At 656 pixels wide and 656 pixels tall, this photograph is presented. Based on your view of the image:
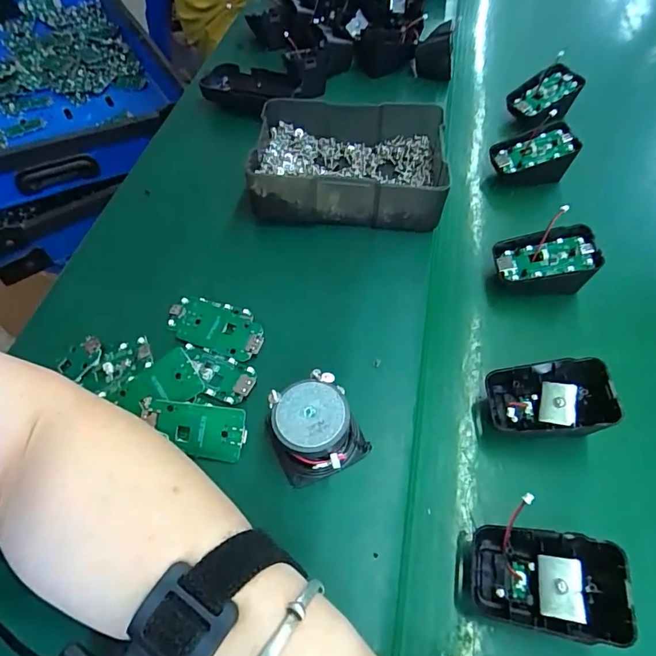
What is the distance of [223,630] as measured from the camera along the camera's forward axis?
0.591 feet

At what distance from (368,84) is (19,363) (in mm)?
473

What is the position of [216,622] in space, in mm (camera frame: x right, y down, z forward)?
(-44, 115, 180)

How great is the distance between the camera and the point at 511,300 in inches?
14.36

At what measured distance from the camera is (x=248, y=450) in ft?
0.931

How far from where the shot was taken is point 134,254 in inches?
16.81

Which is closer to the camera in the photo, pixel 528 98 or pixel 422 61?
pixel 528 98

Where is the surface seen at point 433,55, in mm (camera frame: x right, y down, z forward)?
(119, -307, 518)

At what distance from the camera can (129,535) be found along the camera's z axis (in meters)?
0.195

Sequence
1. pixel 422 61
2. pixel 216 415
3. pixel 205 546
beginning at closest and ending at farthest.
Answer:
1. pixel 205 546
2. pixel 216 415
3. pixel 422 61

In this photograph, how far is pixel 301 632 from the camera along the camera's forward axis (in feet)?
0.593

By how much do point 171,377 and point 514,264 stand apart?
257 mm

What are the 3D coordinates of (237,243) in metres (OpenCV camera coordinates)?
(-0.082, -0.076, 0.414)

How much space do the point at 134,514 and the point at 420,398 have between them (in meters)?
0.188

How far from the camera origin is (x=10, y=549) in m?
0.215

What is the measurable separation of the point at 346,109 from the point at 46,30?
2.872 ft

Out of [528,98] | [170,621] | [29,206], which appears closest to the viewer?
[170,621]

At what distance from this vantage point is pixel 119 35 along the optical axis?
881 mm

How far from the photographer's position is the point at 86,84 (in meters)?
0.836

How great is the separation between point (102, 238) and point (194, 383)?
0.214 meters

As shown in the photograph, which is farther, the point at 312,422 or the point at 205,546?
the point at 312,422

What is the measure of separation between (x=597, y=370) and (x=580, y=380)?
0.037ft

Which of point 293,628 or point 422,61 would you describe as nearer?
point 293,628
